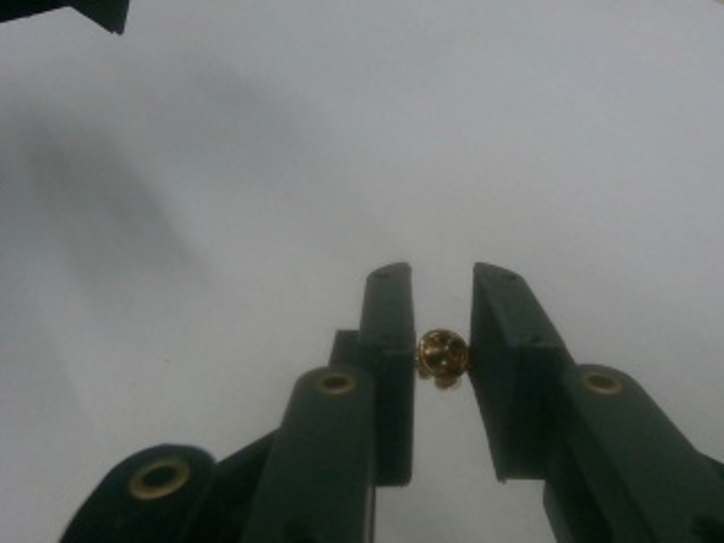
1. Give the depth of point <245, 435> relative to the camera. I need it in centimetres. Leave out the unit.
16.3
2. Going by depth from the camera, is point <188, 213> the nearer one relative to point <349, 297>? (Y/N)
N
3. Which is at a greater distance from the camera, point <152, 507> or point <388, 168>?
point <388, 168>
4. So how far is point <528, 358> from point <329, 272>? I need it in centimetres. Leave out the unit.
13.8
5. What distance is point <528, 358> from the camera at? I need it in centimetres. Leave out the unit.
6.8
